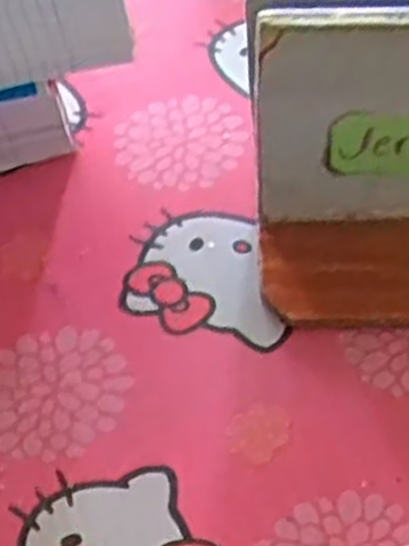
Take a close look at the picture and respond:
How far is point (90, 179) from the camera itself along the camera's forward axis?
463 millimetres

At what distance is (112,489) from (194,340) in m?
0.077

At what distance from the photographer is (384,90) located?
1.218ft

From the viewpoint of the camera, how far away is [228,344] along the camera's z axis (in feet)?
1.328

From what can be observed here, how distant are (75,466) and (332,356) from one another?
120 millimetres

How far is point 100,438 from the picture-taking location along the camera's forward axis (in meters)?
0.381

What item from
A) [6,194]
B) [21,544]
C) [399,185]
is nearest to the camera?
[21,544]

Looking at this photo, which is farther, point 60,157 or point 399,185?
point 60,157

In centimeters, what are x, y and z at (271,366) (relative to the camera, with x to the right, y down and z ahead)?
(3.0, 4.1, 39.7)

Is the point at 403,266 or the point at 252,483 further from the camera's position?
the point at 403,266

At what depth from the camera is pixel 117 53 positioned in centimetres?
42.0

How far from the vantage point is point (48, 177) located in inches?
18.34

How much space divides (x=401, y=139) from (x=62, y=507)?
0.210 m

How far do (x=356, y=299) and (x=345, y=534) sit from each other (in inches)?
4.32

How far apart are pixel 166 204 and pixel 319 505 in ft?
0.559

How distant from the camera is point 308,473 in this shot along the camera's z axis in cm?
36.7

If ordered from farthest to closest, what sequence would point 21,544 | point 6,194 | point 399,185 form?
1. point 6,194
2. point 399,185
3. point 21,544

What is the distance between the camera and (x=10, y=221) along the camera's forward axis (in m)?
0.451

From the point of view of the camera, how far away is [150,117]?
486mm

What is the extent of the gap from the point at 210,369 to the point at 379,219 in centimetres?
11.1

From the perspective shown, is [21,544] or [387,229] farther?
[387,229]

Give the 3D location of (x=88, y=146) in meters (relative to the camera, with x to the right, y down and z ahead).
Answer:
(-0.059, -0.064, 0.476)

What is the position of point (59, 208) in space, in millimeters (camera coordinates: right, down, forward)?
(-70, -31, 454)
